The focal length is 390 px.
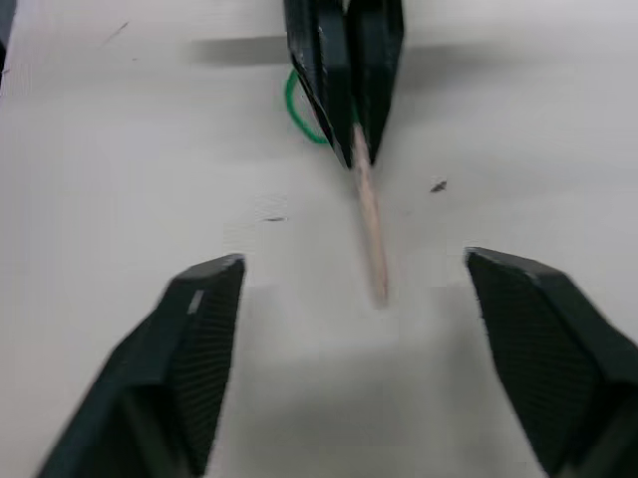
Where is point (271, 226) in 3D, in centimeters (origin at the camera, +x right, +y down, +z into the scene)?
(-1.6, -0.3, 13.1)

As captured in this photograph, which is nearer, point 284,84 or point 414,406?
point 414,406

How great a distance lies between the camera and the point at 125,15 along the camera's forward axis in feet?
0.566

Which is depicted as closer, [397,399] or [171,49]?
[397,399]

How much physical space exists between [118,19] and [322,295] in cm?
15.4

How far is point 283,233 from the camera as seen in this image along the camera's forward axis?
13.1 centimetres

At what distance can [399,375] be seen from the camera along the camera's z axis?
11.2 centimetres

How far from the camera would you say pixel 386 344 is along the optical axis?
117 millimetres

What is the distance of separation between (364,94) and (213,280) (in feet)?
0.235

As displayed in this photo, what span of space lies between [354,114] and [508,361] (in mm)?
80

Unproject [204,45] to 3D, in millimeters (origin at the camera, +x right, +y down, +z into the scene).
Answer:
(-49, -81, 165)

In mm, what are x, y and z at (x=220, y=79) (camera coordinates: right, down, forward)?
(-40, -63, 157)

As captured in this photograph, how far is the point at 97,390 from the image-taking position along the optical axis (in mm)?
62

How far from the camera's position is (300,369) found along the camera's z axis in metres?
0.110

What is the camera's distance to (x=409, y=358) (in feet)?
0.374

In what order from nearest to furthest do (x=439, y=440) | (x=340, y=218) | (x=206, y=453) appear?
(x=206, y=453), (x=439, y=440), (x=340, y=218)

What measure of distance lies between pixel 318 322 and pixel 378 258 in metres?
0.028

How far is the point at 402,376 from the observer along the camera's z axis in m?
0.111

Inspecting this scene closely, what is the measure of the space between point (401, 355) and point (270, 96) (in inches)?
4.21

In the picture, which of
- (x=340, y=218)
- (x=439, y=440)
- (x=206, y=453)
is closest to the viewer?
(x=206, y=453)

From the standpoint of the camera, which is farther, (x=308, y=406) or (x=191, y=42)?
(x=191, y=42)

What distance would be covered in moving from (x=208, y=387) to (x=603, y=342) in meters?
0.068

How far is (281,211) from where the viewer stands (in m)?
0.134
